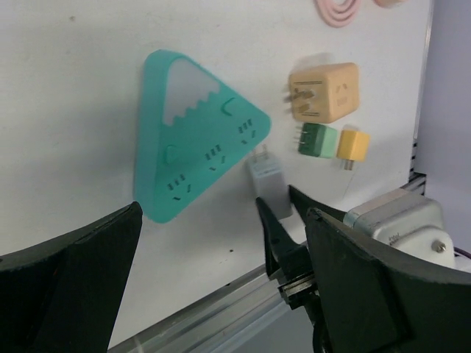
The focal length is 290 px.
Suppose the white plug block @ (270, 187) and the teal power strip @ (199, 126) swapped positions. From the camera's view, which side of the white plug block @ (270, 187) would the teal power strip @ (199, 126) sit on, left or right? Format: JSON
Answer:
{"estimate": "right"}
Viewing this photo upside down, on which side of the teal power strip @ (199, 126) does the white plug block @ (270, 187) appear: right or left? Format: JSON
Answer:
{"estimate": "left"}
